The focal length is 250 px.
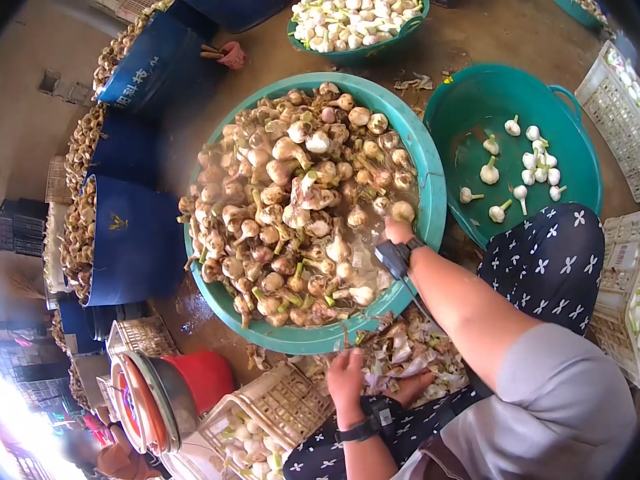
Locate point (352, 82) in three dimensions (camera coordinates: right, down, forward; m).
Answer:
(0.089, -0.410, 0.542)

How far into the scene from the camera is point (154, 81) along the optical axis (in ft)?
2.448

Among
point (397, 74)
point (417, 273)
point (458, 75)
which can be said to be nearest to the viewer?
point (417, 273)

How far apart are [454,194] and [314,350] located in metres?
0.558

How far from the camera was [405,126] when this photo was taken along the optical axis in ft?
1.609

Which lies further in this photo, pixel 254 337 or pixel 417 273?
pixel 254 337

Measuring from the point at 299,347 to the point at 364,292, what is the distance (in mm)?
198

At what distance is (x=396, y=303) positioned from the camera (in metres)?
0.469

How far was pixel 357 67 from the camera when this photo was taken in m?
0.774

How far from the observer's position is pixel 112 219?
26.18 inches

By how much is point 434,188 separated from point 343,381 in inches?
16.28

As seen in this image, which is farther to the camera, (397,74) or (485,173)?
(397,74)

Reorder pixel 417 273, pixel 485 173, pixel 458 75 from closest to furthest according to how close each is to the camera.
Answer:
pixel 417 273 < pixel 458 75 < pixel 485 173

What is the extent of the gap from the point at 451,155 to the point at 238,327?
2.518 feet

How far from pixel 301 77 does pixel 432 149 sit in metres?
0.414

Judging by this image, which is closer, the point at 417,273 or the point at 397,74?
the point at 417,273

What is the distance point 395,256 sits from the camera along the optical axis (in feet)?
1.303

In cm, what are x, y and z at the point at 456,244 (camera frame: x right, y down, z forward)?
(37.6, 1.1, 60.2)

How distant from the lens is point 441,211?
0.449 m

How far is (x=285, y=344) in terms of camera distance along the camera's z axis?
1.786ft

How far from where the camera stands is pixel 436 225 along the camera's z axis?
45.3cm

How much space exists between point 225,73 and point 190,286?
1146 millimetres

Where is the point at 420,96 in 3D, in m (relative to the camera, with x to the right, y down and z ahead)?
(0.348, -0.491, 0.684)
